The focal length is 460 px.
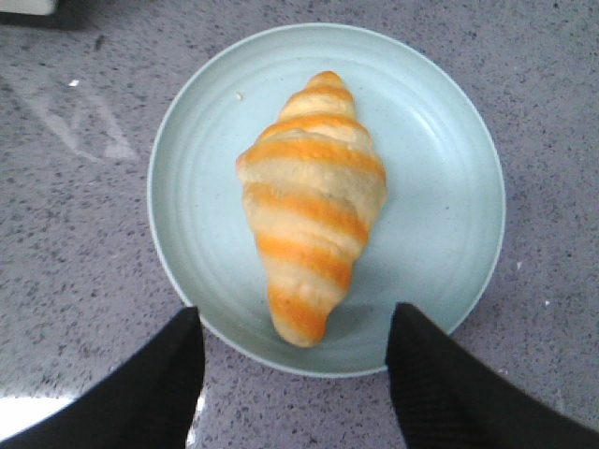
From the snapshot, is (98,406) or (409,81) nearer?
(98,406)

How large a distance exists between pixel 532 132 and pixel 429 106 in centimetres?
8.0

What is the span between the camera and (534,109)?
1.042 ft

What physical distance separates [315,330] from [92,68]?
203 mm

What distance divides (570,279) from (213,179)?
0.762ft

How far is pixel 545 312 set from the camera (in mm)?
286

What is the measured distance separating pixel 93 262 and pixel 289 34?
17.3 centimetres

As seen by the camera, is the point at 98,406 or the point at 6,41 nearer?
the point at 98,406

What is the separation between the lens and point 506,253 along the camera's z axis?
292 mm

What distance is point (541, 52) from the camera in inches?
12.97

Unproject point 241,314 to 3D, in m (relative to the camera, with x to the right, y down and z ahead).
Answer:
(-0.033, 0.055, 0.250)

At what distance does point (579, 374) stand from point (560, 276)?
0.060 m

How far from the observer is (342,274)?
0.237 m

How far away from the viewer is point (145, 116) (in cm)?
27.5

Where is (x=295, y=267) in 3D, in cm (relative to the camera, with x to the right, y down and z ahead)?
(-0.4, 2.7, 23.2)

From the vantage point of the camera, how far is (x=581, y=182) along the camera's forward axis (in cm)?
31.1

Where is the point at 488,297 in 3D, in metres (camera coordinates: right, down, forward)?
(0.113, 0.051, 0.283)

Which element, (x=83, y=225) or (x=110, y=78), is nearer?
(x=83, y=225)

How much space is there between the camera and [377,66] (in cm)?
29.2

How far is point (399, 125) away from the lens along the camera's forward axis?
294 millimetres

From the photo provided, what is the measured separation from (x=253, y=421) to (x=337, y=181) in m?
0.136

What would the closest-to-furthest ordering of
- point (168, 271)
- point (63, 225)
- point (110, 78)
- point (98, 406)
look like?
point (98, 406), point (168, 271), point (63, 225), point (110, 78)

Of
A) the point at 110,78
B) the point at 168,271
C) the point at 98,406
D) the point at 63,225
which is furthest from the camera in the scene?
the point at 110,78
